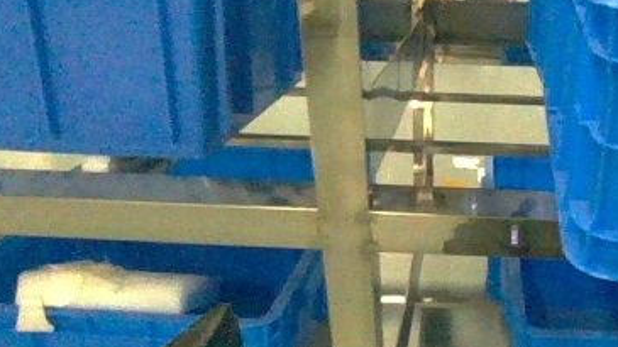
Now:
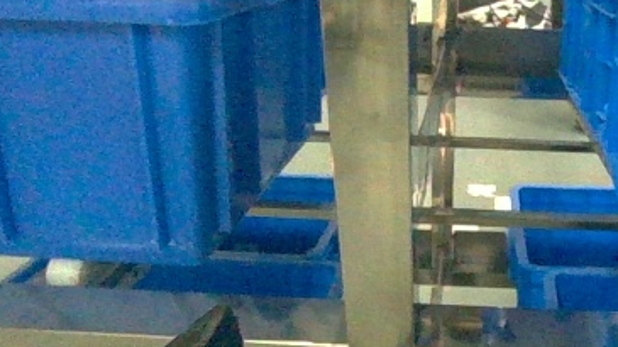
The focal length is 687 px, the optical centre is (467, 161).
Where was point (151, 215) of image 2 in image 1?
[166, 116]
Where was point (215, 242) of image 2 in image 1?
[217, 140]
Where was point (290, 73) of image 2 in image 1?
[280, 21]
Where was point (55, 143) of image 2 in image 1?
[90, 57]
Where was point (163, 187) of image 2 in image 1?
[175, 94]
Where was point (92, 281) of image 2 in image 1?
[118, 170]
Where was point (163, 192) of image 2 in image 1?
[175, 99]
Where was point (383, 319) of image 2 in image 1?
[345, 184]
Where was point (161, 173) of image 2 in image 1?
[174, 83]
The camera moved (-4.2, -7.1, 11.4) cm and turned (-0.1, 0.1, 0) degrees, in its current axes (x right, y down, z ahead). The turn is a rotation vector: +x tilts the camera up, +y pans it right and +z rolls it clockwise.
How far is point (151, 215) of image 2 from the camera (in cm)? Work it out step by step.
In image 1: (166, 116)
Lens distortion: small
Without the rotation = (166, 116) rotated by (0.1, -0.1, 0) degrees = (165, 115)
Disparity in y = 115 - 215 = -100 px
Pixels from centre = 115 - 161 = -46 px
Depth = (focal length * move down - pixels from centre * move ahead) / disparity = (687 * (-7.1) - (-46) * 11.4) / (-100) = (-4877.7 - (-524.4)) / (-100) = -4353.3 / (-100) = 43.5 cm
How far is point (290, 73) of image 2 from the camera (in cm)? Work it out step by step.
In image 1: (280, 21)
Lens distortion: small
Without the rotation = (280, 21) rotated by (0.1, -0.1, 0) degrees = (279, 20)
Disparity in y = 20 - 73 = -53 px
Pixels from centre = 20 - 161 = -141 px
Depth = (focal length * move down - pixels from centre * move ahead) / disparity = (687 * (-7.1) - (-141) * 11.4) / (-53) = (-4877.7 - (-1607.4)) / (-53) = -3270.3 / (-53) = 61.7 cm
